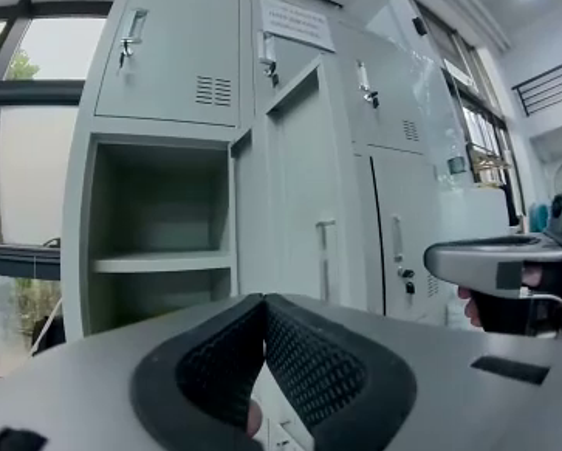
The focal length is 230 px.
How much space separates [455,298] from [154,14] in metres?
1.07

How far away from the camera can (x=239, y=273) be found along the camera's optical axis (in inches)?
14.98

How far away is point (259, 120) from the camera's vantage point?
0.935ft

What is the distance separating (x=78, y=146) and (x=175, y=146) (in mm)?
164

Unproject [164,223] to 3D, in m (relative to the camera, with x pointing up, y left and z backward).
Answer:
(-0.004, 0.367, -0.693)

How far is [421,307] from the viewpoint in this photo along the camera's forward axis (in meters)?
0.58

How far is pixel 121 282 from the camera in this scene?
639 mm

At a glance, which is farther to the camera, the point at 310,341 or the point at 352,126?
the point at 352,126

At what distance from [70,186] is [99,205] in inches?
3.93

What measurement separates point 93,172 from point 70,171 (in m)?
0.04

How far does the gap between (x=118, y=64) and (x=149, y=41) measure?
0.266ft

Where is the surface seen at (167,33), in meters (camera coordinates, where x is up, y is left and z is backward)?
(0.376, 0.222, -0.332)

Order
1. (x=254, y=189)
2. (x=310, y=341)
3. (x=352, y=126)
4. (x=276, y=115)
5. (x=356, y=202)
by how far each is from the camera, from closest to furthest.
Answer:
(x=310, y=341) → (x=356, y=202) → (x=276, y=115) → (x=254, y=189) → (x=352, y=126)

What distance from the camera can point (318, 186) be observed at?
0.697ft

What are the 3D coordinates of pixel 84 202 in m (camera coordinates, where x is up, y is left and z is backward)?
(0.024, 0.299, -0.287)

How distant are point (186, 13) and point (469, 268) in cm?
61.9

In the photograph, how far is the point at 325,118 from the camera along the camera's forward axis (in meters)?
0.18

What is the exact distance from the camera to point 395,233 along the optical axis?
1.783ft

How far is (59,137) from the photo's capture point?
32.01 inches

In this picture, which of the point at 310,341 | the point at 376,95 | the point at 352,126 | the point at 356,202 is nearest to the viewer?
the point at 310,341

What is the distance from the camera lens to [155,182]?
0.67 m

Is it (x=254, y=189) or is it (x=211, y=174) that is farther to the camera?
(x=211, y=174)

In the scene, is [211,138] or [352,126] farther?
[352,126]
